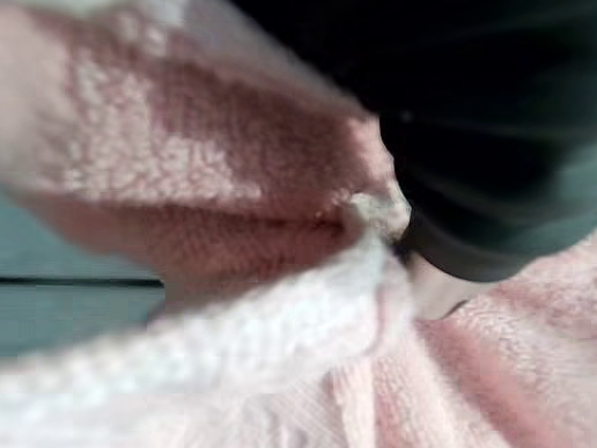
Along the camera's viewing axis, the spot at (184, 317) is 8 centimeters out.
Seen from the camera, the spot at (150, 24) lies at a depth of 8 centimeters.
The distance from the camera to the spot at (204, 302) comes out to 9 centimeters.
